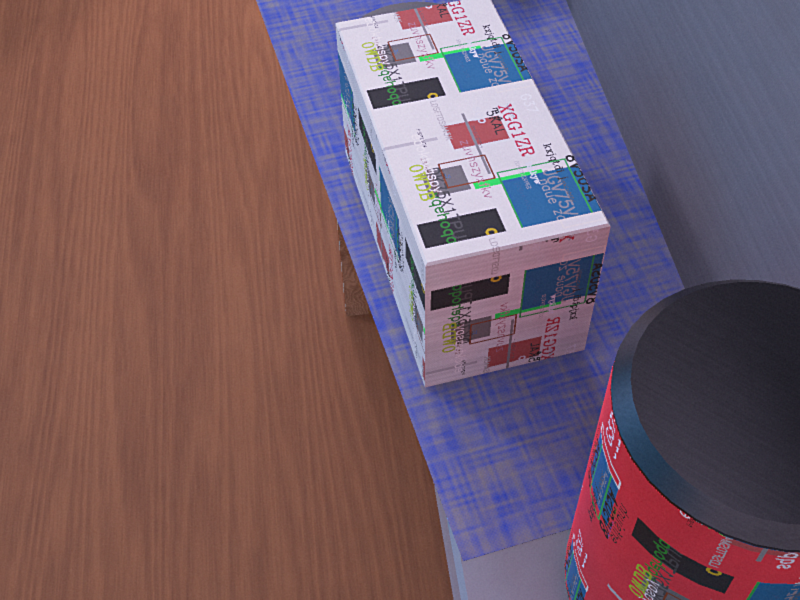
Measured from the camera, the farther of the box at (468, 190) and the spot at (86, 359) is the spot at (86, 359).
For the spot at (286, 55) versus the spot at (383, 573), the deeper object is the spot at (383, 573).
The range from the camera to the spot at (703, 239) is 37.5 cm.
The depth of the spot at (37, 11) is 169.8 cm.
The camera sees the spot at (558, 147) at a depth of 35.0 cm.
